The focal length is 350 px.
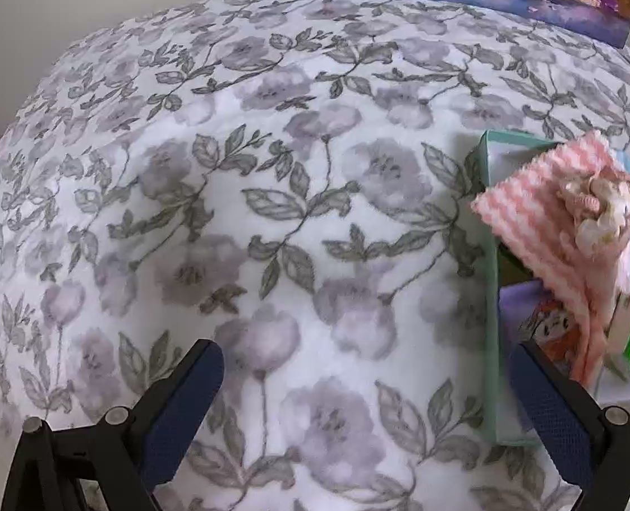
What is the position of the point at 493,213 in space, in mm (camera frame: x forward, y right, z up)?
(199, 114, 27)

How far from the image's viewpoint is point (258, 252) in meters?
0.253

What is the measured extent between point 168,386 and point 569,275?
0.211 meters

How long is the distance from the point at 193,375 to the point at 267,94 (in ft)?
0.993

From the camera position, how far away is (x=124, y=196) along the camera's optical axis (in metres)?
0.295

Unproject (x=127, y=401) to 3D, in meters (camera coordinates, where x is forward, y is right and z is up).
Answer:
(0.221, -0.149, -0.111)

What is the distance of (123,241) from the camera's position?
27.5 cm

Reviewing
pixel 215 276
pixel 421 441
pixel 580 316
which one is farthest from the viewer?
pixel 215 276

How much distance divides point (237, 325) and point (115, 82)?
40.7 centimetres

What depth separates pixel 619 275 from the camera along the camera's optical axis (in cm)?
15.3

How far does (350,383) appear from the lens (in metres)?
0.209

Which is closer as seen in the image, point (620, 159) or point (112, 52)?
point (620, 159)

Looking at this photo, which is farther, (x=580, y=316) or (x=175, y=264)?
(x=175, y=264)

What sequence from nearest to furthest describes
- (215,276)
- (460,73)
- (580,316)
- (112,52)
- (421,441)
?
(580,316) → (421,441) → (215,276) → (460,73) → (112,52)

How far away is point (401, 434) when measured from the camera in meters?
0.191

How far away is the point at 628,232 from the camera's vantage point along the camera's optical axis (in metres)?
0.146

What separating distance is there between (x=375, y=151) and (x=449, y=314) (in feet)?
0.480

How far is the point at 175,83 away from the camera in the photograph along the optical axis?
1.171 ft

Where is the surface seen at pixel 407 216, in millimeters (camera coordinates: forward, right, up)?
(249, 68, 29)

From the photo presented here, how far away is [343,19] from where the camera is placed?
0.369 m

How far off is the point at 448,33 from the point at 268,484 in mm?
491

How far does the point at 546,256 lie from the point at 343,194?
0.155m

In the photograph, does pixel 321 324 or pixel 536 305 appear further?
pixel 321 324
